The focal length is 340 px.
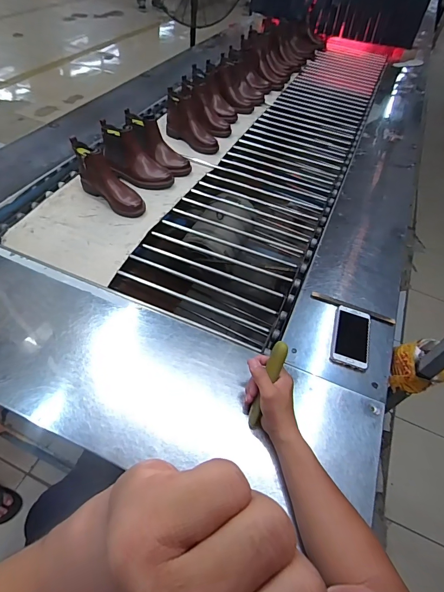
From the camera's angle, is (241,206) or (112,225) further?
(241,206)

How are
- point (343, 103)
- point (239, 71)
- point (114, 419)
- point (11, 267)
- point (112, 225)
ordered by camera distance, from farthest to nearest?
point (343, 103) > point (239, 71) > point (112, 225) > point (11, 267) > point (114, 419)

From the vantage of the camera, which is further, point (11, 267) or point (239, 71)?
point (239, 71)

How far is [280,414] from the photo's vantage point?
55.1cm

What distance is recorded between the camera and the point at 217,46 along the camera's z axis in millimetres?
1977

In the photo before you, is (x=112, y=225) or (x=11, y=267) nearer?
(x=11, y=267)

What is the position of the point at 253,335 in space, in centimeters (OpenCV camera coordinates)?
(7.4, 9.3, 81.1)

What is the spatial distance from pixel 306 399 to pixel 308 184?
83.0cm

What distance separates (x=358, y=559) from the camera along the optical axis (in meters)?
0.443

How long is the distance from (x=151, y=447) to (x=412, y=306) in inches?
68.90

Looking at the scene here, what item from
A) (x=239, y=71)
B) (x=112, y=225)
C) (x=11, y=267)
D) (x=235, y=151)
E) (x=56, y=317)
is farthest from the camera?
(x=239, y=71)

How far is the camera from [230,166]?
1252mm

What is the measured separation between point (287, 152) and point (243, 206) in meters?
0.396

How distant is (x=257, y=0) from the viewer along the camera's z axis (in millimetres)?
2185

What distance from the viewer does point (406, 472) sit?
4.979ft

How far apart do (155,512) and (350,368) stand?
0.662 metres

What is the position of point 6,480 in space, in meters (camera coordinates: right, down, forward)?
(-0.725, 0.621, 1.148)

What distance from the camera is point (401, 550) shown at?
3.788 feet

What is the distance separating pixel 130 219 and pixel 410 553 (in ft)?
4.647

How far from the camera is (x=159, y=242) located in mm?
954

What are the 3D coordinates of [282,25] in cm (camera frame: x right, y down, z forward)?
(36.1, -160.3, 202.1)

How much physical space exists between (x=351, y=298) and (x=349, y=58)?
7.106ft

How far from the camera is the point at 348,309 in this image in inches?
31.53
